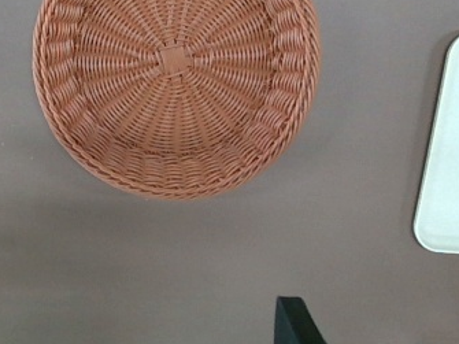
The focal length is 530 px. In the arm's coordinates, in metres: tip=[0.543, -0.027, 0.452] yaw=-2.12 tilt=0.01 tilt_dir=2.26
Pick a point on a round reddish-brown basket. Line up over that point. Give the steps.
Round reddish-brown basket: at (178, 41)
Going straight down, the gripper lands at: (150, 112)
Gap right in the image ≈ 0.032 m
Gap up in the image ≈ 0.078 m
Image right, in the arm's axes = (cos(yaw), sin(yaw)) = (cos(-2.12), sin(-2.12)) = (-0.522, -0.853)
Image up, in the arm's axes = (-sin(yaw), cos(yaw)) = (0.853, -0.522)
Move = gap right × image right + gap up × image up = 0.032 × (-0.522, -0.853) + 0.078 × (0.853, -0.522) = (0.050, -0.068) m
Goal = tip + move = (0.543, -0.027) + (0.050, -0.068) = (0.593, -0.095) m
Distance to move = √(0.050² + (-0.068)²) = 0.084 m
Lined up already (within 0.02 m)? 0.084 ≥ 0.02, so no
